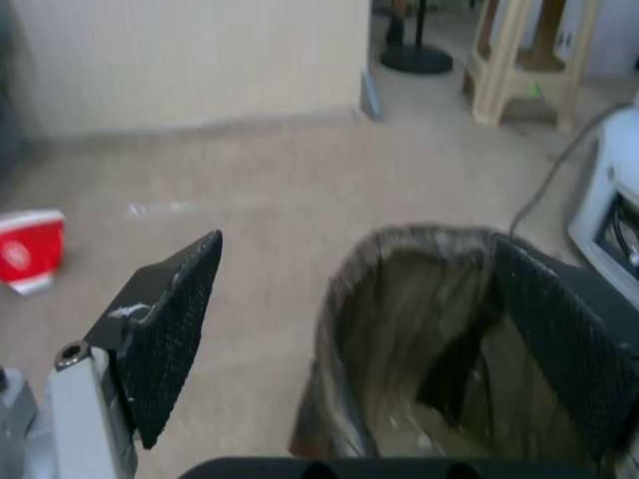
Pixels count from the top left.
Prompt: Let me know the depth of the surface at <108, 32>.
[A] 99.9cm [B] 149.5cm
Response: [A] 99.9cm

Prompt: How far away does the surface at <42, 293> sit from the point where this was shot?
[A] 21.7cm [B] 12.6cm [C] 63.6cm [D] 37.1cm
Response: [C] 63.6cm

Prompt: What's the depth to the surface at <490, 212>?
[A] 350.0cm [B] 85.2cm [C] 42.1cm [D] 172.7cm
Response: [B] 85.2cm

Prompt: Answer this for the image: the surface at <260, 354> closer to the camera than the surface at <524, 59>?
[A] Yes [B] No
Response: [A] Yes

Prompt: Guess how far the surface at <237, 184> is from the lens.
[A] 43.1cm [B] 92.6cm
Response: [B] 92.6cm

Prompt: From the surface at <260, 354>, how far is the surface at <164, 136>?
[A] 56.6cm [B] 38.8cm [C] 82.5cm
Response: [C] 82.5cm

